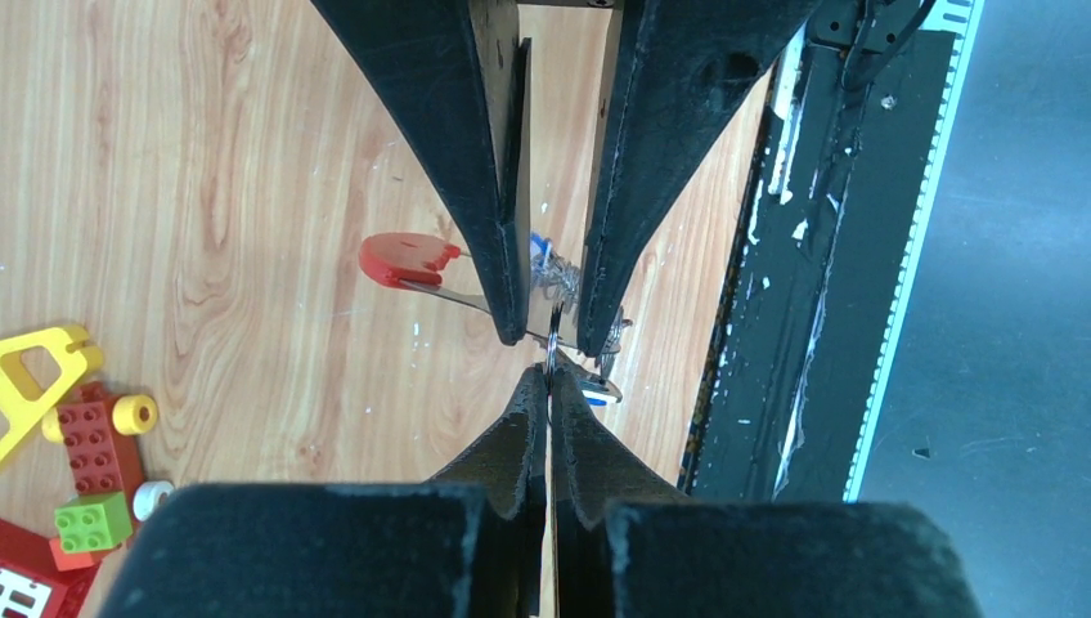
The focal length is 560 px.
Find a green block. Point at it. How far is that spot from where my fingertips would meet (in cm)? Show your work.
Where the fingertips would meet: pixel (550, 379), depth ≈ 14.9 cm
Green block: pixel (93, 520), depth ≈ 36.2 cm
Forward = object depth - fingertip depth = 36.2 - 14.9 = 21.3 cm
Right of the fingertips ≈ -30.3 cm
Down from the fingertips ≈ 11.9 cm
Distance = √(forward² + right² + down²) = √(21.3² + (-30.3)² + 11.9²) = 38.9 cm
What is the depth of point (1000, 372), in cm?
41.9
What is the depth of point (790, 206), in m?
0.40
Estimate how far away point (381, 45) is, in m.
0.07
